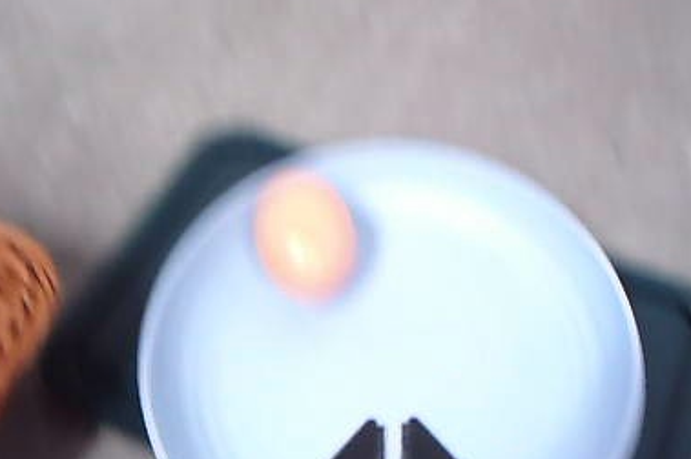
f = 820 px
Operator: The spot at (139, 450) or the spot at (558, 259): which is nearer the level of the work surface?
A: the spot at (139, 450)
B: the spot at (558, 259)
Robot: A: the spot at (139, 450)
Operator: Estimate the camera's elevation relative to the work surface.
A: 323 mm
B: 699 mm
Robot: A: 323 mm
